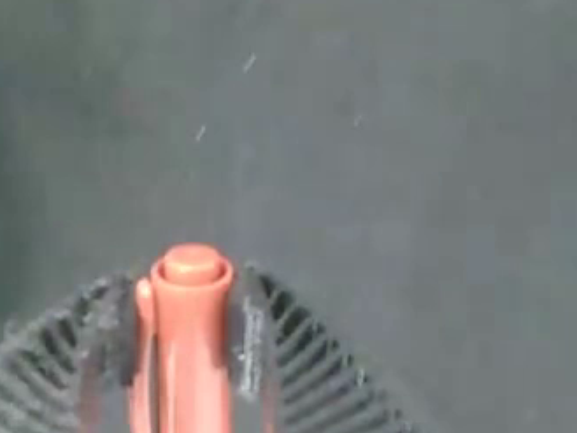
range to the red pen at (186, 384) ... 12.9 centimeters
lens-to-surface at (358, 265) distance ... 27.1 centimeters
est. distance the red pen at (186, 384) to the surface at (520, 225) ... 17.4 centimeters
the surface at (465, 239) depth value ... 27.2 centimeters
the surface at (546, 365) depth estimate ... 28.0 centimeters
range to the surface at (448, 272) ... 27.3 centimeters
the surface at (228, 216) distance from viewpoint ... 26.7 centimeters
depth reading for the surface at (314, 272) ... 27.0 centimeters
